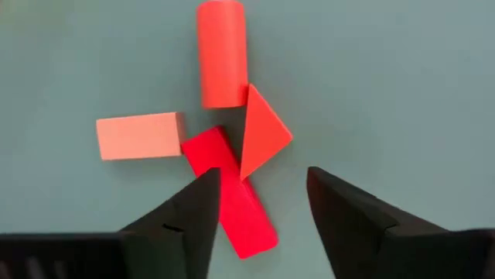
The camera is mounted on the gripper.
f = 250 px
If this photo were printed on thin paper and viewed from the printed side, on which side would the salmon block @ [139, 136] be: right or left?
left

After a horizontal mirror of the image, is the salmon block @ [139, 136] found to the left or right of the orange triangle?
right

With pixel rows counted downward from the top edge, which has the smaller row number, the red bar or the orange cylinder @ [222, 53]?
the orange cylinder

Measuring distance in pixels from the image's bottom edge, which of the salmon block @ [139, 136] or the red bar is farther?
the salmon block

